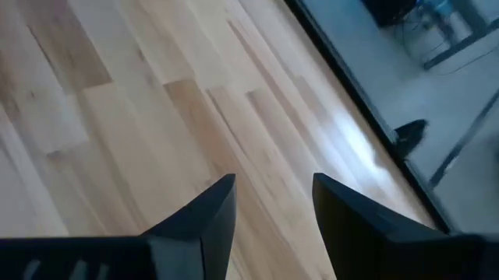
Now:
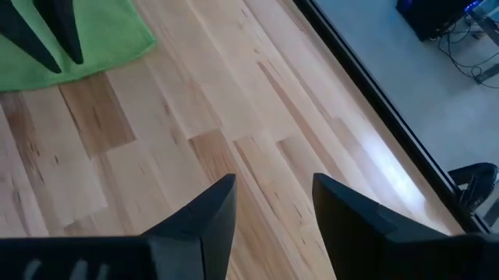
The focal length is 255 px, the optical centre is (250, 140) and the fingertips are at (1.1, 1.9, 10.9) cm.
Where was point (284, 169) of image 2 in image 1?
[254, 117]
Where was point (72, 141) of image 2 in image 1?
[46, 78]
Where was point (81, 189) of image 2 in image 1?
[60, 123]
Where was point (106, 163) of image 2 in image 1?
[84, 102]
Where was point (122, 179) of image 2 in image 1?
[101, 116]
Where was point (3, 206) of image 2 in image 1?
out of view
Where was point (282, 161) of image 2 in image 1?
[251, 110]
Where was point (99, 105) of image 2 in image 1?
[72, 46]
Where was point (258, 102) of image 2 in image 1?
[228, 57]
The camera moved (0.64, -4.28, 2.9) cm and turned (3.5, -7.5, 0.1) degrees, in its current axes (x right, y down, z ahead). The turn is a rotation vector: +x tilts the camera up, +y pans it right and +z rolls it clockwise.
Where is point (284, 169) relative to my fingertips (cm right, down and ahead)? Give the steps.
In image 1: (254, 117)
Lens distortion: small
With the camera's turn undone = (254, 117) rotated by (-3.5, 7.5, -0.1) degrees = (288, 132)
Shift in y = 132 - 169 = -37 px
Pixels from centre = 132 - 140 = -8 px
Depth = (focal length · move down - pixels from centre · move ahead) / shift = (255 · (-4.28) - (-8) · 2.9) / (-37) = (-1091.4 - (-23.2)) / (-37) = -1068.2 / (-37) = 28.9 cm
Right of the camera = (x - centre x) · depth / focal length = (284 - 250) · 28.9 / 255 = 3.9 cm
Down from the camera = (y - centre y) · depth / focal length = (169 - 140) · 28.9 / 255 = 3.3 cm
From the fingertips = (right, down, depth) - fingertips = (3.9, 3.3, 28.9) - (1.1, 1.9, 10.9) = (2.8, 1.4, 18.0) cm
If I closed now, would that point be between the fingertips? no
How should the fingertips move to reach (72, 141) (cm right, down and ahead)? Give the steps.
In image 1: (46, 78)
Lens distortion: small
With the camera's turn undone = (46, 78) rotated by (-3.5, 7.5, -0.1) degrees = (98, 99)
Shift in y = 99 - 141 = -42 px
Pixels from centre = 99 - 140 = -41 px
Depth = (focal length · move down - pixels from centre · move ahead) / shift = (255 · (-4.28) - (-41) · 2.9) / (-42) = (-1091.4 - (-118.9)) / (-42) = -972.5 / (-42) = 23.2 cm
Right of the camera ≈ -16.5 cm
Down from the camera ≈ 0.1 cm
From the fingertips = (right, down, depth) - fingertips = (-16.5, 0.1, 23.2) - (1.1, 1.9, 10.9) = (-17.6, -1.8, 12.3) cm
If I closed now, would that point be between the fingertips? no
